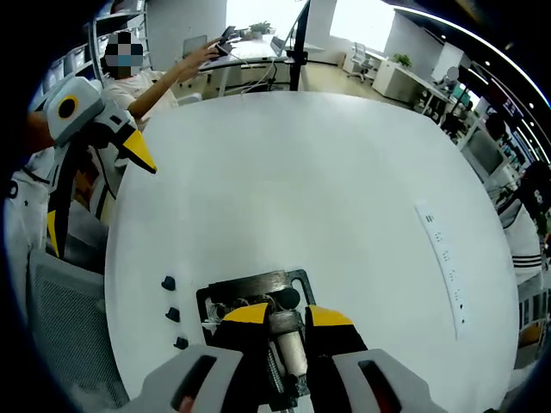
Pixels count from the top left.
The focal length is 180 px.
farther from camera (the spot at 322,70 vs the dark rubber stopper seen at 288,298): The spot at 322,70.
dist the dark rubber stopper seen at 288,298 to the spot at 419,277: 0.237 m.
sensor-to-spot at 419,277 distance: 0.230 m.
